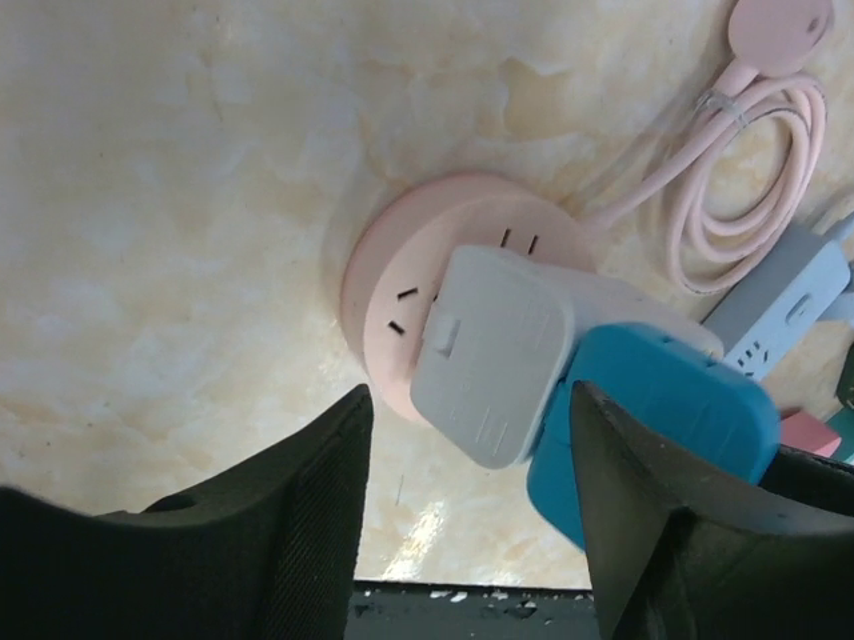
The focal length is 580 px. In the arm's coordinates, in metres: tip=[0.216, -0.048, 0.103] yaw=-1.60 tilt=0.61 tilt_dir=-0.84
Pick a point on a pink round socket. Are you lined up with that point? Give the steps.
Pink round socket: at (471, 207)
Spot straight below the gripper: (392, 301)
Gap right in the picture ~ 0.030 m
Gap up in the picture ~ 0.029 m
Picture right, in the arm's axes = (cos(yaw), sin(yaw)) = (cos(-1.60), sin(-1.60)) = (-0.029, -1.000)
Picture up, in the arm's axes = (-sin(yaw), cos(yaw)) = (1.000, -0.029)
Move = gap right * picture right + gap up * picture up = 0.030 * (-0.029, -1.000) + 0.029 * (1.000, -0.029) = (0.028, -0.031) m
Goal = tip + move = (0.216, -0.048) + (0.028, -0.031) = (0.244, -0.079) m
Distance to move = sqrt(0.028**2 + (-0.031)**2) = 0.042 m
Lined up (within 0.02 m)? 0.042 >= 0.02, so no
